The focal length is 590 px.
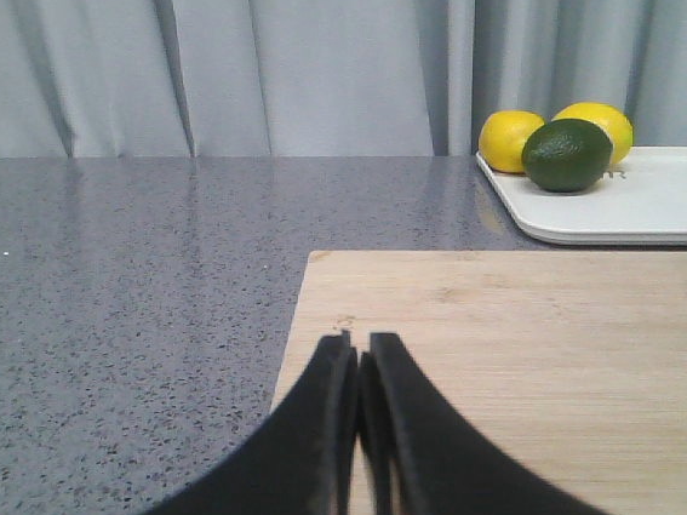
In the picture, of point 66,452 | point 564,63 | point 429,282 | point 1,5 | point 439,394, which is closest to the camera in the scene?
point 439,394

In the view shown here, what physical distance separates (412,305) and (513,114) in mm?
350

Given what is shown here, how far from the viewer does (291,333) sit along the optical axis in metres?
0.29

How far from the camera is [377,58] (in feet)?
2.12

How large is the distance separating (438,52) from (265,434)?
636 mm

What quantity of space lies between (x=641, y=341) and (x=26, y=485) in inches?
10.34

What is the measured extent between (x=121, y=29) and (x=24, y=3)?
0.10 metres

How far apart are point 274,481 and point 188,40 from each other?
0.63m

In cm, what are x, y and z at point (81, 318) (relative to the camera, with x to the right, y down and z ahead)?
(-14.7, 3.4, 34.1)

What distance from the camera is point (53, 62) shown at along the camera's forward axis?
0.65 meters

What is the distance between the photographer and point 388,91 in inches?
26.00

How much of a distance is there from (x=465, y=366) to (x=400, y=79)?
46.6 cm

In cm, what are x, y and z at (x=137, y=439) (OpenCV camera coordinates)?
(-8.2, 7.3, 24.5)

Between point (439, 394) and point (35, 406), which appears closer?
point (439, 394)

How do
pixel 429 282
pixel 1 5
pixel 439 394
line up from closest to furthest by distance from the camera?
pixel 439 394 < pixel 429 282 < pixel 1 5

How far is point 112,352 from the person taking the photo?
307 millimetres

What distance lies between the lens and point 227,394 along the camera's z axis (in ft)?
0.89

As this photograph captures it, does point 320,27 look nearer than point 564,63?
Yes

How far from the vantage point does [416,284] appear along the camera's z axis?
33.4 centimetres

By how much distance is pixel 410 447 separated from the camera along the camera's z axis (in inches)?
2.99

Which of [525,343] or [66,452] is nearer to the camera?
[66,452]

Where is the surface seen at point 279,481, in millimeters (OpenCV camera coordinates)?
(-7, 25, 68)

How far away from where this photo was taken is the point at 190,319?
33.5 centimetres
